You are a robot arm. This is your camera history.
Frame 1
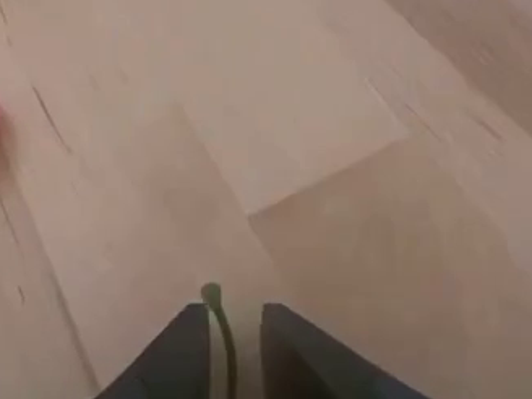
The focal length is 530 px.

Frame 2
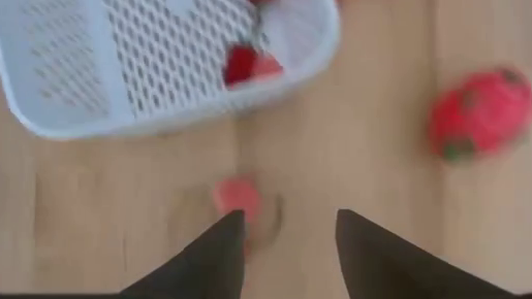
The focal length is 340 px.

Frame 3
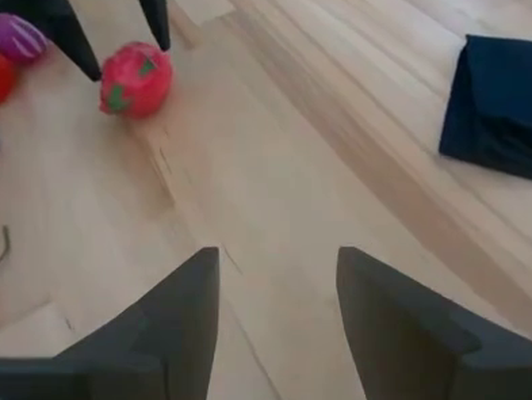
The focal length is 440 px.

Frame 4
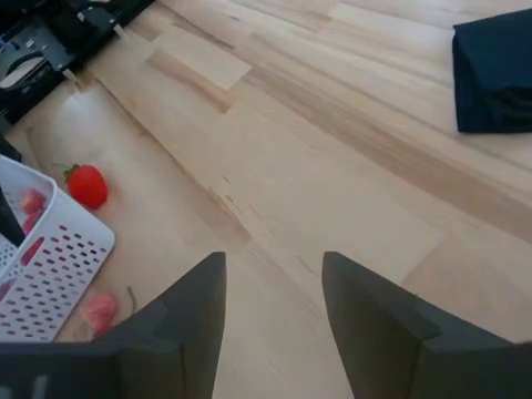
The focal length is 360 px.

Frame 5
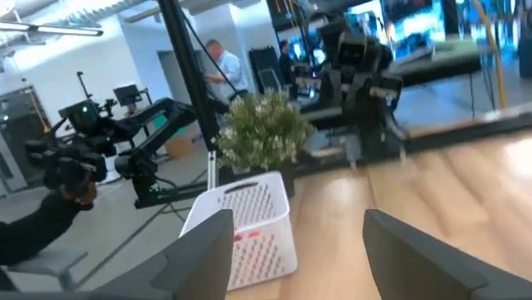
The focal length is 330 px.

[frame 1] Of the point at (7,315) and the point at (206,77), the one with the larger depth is the point at (206,77).
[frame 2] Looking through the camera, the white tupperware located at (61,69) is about 21 cm away.
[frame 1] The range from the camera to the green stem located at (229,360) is 11 cm.
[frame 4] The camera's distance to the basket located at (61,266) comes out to 30 cm.
